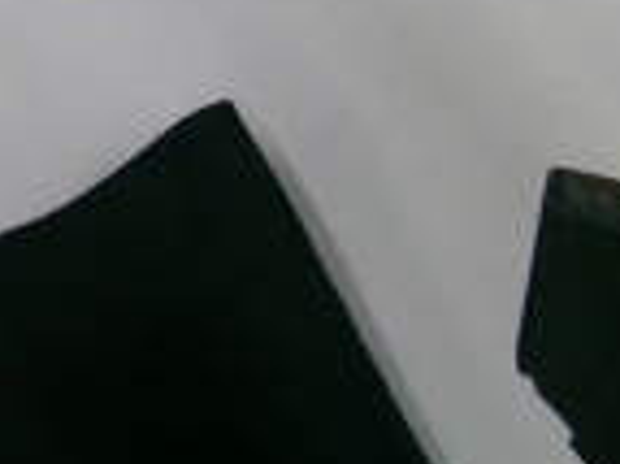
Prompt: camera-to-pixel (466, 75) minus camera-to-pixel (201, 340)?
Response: about 3 centimetres

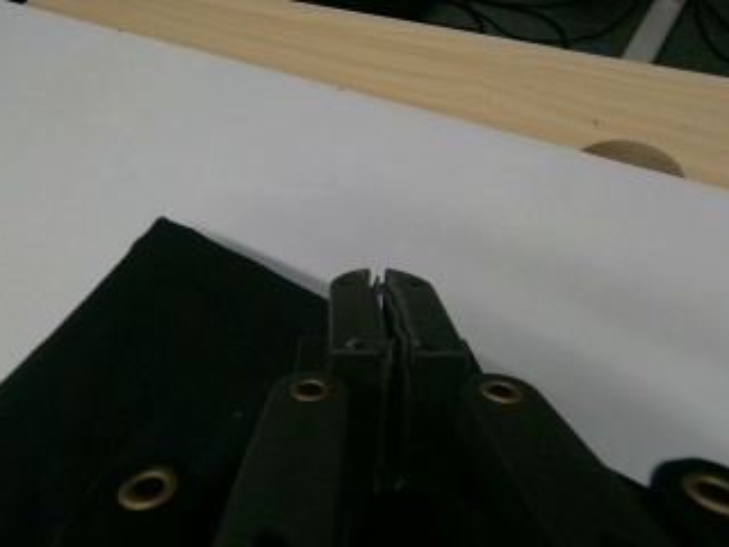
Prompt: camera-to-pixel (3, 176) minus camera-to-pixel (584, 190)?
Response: about 7 centimetres

